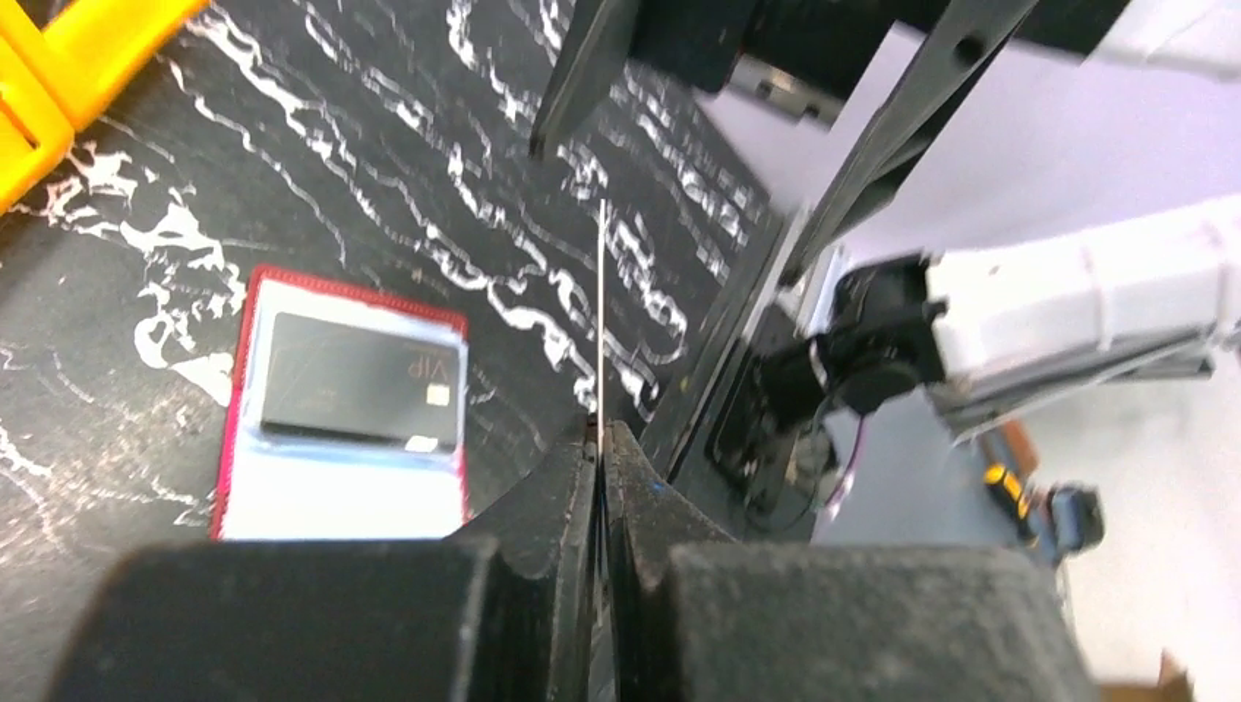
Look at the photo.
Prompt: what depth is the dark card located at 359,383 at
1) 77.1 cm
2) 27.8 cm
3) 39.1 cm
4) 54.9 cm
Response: 2) 27.8 cm

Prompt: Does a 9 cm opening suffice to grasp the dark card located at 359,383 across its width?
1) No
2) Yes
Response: 2) Yes

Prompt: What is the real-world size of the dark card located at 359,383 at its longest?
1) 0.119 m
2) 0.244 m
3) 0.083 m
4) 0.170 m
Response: 3) 0.083 m

